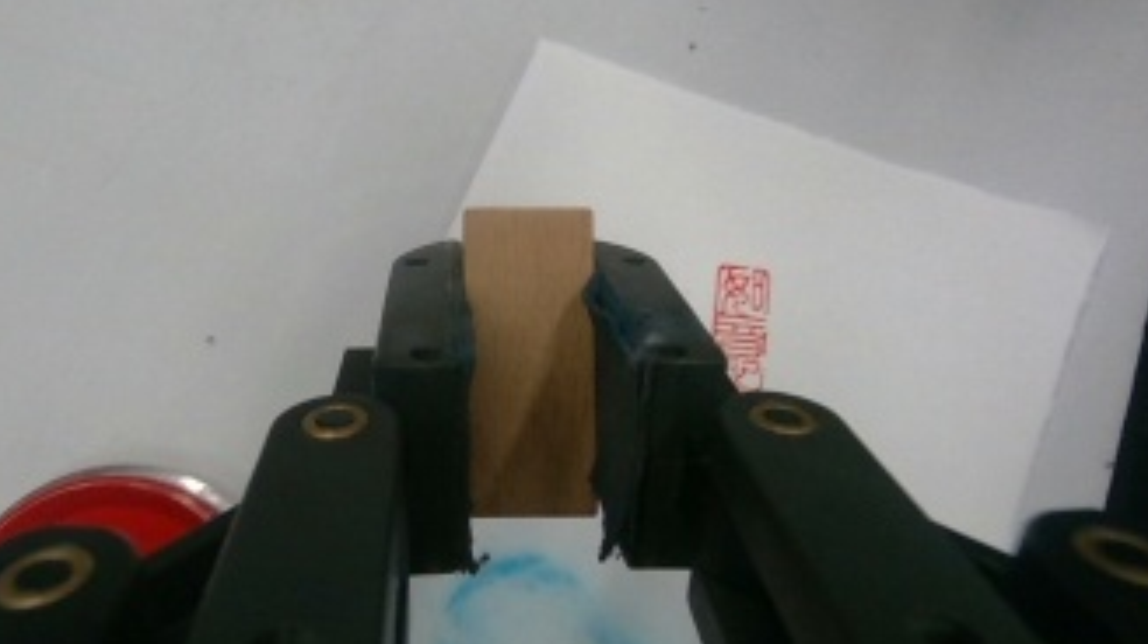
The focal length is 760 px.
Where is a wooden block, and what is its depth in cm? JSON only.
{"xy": [526, 243], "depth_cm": 9.7}
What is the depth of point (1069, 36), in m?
0.204
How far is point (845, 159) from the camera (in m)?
0.198
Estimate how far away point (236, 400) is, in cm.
19.0
